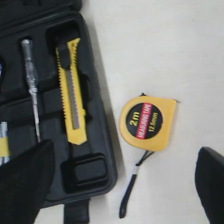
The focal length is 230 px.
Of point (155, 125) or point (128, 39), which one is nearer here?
point (155, 125)

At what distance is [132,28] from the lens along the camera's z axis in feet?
0.952

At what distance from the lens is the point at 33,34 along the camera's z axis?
0.290 m

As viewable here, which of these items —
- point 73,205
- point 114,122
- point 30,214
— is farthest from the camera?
point 114,122

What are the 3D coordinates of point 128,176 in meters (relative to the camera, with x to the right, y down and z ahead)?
(0.019, 0.075, 0.273)

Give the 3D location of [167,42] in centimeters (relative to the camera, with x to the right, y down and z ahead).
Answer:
(6.8, -8.5, 27.7)

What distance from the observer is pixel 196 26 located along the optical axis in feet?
0.891

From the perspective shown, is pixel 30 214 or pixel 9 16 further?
pixel 9 16

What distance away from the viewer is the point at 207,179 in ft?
0.348

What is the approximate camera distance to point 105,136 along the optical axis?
0.257 m

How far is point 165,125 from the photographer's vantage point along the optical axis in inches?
9.81

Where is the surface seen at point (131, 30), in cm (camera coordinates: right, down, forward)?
(2.5, -10.4, 29.0)

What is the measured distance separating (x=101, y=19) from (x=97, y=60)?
5.5 centimetres

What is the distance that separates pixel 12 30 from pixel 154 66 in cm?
18.5

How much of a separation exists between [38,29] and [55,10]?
1.27 inches

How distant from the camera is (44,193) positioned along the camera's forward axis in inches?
4.38

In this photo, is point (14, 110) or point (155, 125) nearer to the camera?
point (155, 125)

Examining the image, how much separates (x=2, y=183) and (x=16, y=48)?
25.6 centimetres

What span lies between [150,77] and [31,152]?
20.4 centimetres

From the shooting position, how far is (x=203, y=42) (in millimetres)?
268

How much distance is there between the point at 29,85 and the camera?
0.286m

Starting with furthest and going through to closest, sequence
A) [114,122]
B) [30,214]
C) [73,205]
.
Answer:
[114,122] → [73,205] → [30,214]

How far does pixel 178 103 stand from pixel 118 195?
12.7cm
